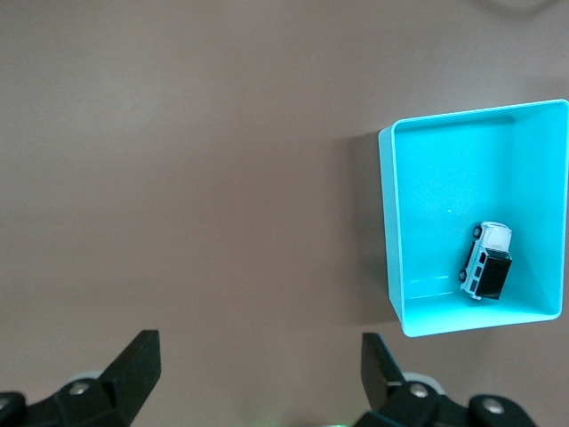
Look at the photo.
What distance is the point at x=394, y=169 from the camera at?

18.1in

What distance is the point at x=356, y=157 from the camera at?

22.3in

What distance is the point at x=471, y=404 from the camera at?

4.0in

